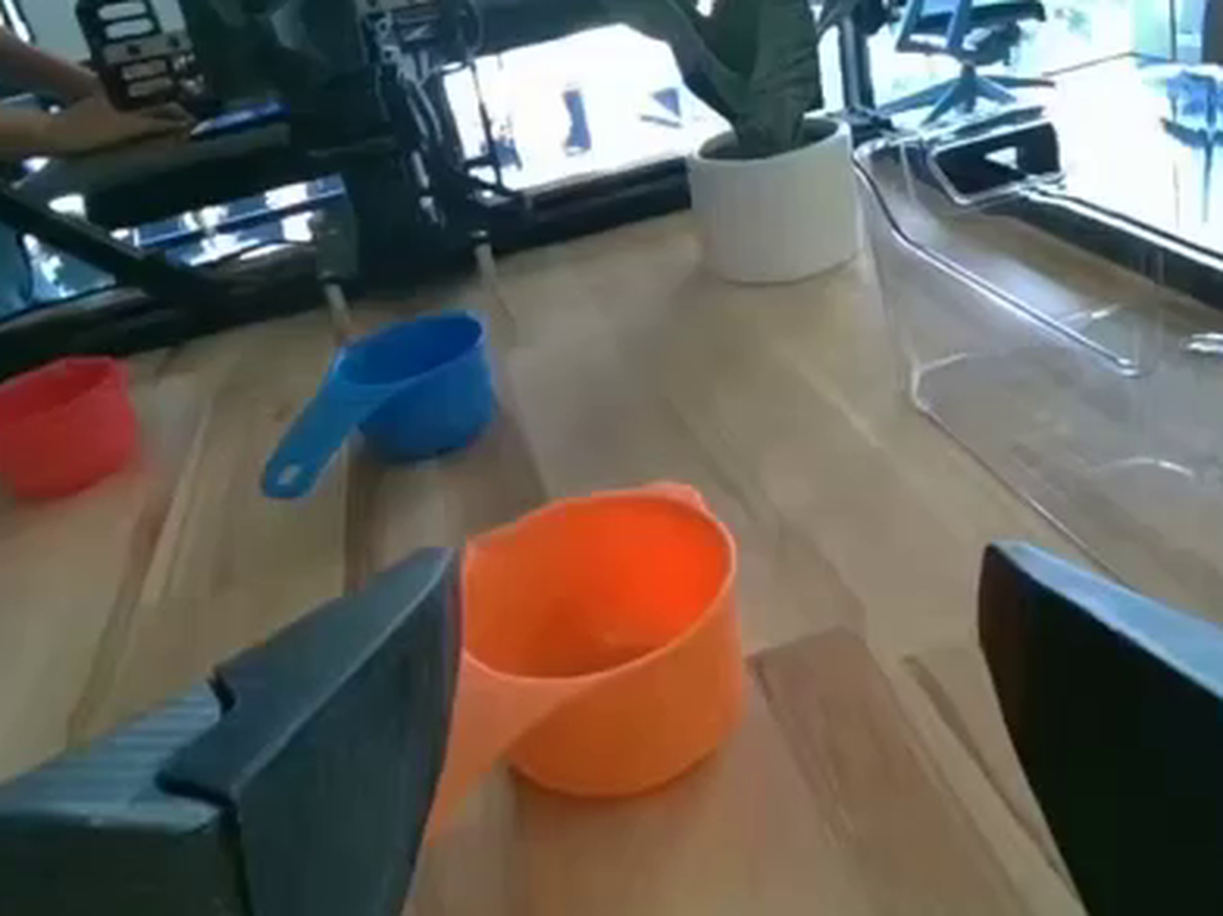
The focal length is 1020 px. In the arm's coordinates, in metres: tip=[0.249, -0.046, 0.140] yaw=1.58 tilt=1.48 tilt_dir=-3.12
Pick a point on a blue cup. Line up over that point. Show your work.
Blue cup: pixel (405, 392)
Spot straight below the gripper: below the image
Offset right in the image ≈ -0.135 m
Offset up in the image ≈ 0.326 m
Image right, in the arm's axes = (cos(yaw), sin(yaw)) = (cos(1.58), sin(1.58)) = (-0.009, 1.000)
Image up, in the arm's axes = (-sin(yaw), cos(yaw)) = (-1.000, -0.009)
Move = offset right * image right + offset up * image up = -0.135 * (-0.009, 1.000) + 0.326 * (-1.000, -0.009) = (-0.325, -0.138) m
New position = tip + move = (0.249, -0.046) + (-0.325, -0.138) = (-0.076, -0.184) m
Length of the move = sqrt((-0.325)^2 + (-0.138)^2) = 0.353 m
Lined up already (within 0.02 m)? 0.353 >= 0.02, so no
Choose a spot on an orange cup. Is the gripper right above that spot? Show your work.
Orange cup: pixel (592, 720)
Spot straight below the gripper: below the image
Offset right in the image ≈ -0.043 m
Offset up in the image ≈ 0.109 m
Image right, in the arm's axes = (cos(yaw), sin(yaw)) = (cos(1.58), sin(1.58)) = (-0.009, 1.000)
Image up, in the arm's axes = (-sin(yaw), cos(yaw)) = (-1.000, -0.009)
Move = offset right * image right + offset up * image up = -0.043 * (-0.009, 1.000) + 0.109 * (-1.000, -0.009) = (-0.109, -0.044) m
New position = tip + move = (0.249, -0.046) + (-0.109, -0.044) = (0.140, -0.090) m
Length of the move = sqrt((-0.109)^2 + (-0.044)^2) = 0.118 m
Lined up (within 0.02 m)? 0.118 >= 0.02, so no
